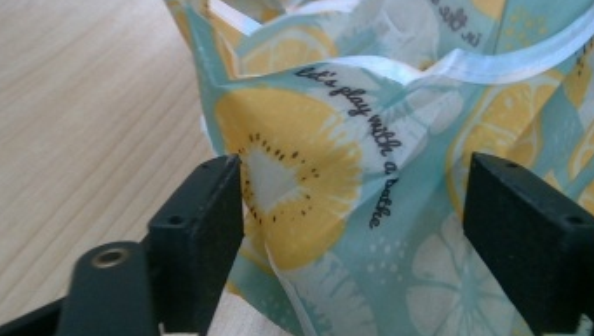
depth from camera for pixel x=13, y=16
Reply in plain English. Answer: The camera is 0.265 meters from pixel x=13, y=16.
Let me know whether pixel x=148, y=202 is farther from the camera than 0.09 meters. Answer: yes
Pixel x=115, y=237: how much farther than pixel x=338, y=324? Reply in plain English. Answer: Close to 0.095 meters.
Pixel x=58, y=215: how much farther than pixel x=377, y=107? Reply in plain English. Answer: by 0.103 meters
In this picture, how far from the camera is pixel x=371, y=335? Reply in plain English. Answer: Estimated at 0.095 meters.
